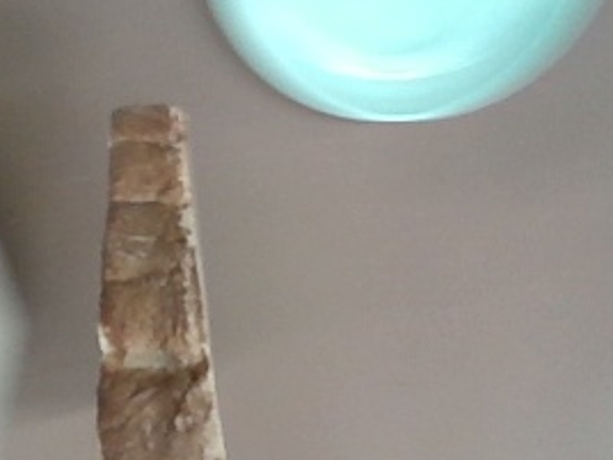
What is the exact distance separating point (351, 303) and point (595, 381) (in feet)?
0.617

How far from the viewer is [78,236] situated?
19.81 inches

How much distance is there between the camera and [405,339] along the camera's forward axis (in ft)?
1.880

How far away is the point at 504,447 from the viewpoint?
62.4 cm

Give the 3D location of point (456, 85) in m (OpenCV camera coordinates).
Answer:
(0.080, -0.077, 0.491)

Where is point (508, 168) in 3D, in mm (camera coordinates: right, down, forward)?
(118, -36, 535)

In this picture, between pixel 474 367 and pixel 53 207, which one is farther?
pixel 474 367

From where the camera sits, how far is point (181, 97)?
48.1 centimetres

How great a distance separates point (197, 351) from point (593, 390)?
0.530m

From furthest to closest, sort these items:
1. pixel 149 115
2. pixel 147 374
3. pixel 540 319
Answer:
1. pixel 540 319
2. pixel 149 115
3. pixel 147 374

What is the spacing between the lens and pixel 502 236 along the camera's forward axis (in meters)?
0.554

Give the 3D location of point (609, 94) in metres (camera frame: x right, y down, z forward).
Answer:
(0.173, -0.077, 0.528)

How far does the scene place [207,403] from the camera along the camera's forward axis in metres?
0.135

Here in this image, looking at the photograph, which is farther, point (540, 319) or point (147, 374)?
point (540, 319)

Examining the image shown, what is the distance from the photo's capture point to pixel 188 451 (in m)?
0.129

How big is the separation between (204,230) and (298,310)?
8.0 cm

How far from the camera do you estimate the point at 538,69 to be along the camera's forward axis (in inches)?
20.22

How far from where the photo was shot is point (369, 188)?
525mm

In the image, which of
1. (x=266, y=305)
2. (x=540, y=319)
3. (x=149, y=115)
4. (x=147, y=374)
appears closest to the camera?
(x=147, y=374)

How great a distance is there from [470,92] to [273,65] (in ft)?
0.359

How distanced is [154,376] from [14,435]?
45.8 cm

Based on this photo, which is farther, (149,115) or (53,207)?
(53,207)

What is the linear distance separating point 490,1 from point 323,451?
307 millimetres
